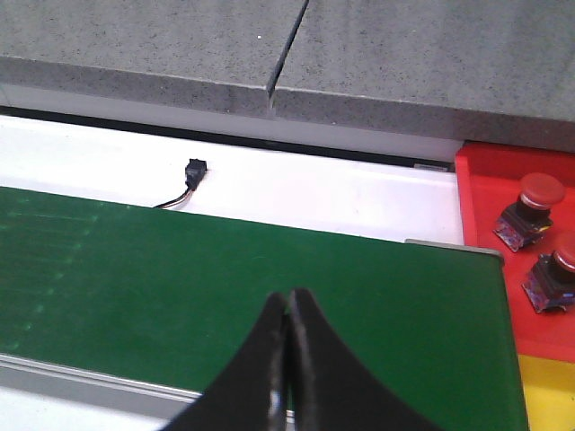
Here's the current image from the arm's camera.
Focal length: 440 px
<question>For alignment with the yellow tray located at x=548, y=394, is a left correction of the hand required? Answer yes or no.</question>
<answer>no</answer>
<question>Please report the distance between the fingertips and the belt located at x=180, y=269.</question>
<answer>25.1 cm, roughly.</answer>
<question>What forward advance puts the fingertips level with the yellow tray located at x=548, y=394?</question>
<answer>Approx. 18.1 cm.</answer>
<question>In the hand cam, gripper up or down to aim squarely at the yellow tray located at x=548, y=394?</question>
<answer>The gripper should go down.</answer>
